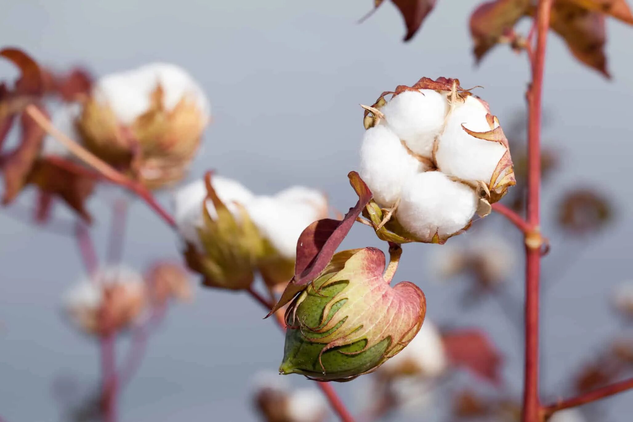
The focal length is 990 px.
[INFO] width of the cotton seed pod at [351, 318] in scene: 2.9 centimetres
[INFO] the cotton seed pod at [351, 318] actual length: 4.2 centimetres
[INFO] the red leaf at [322, 243] long side: 4.3 centimetres
[INFO] the cotton seed pod at [351, 318]–the blurred cotton boll in background at [145, 121] distance: 19.6 centimetres
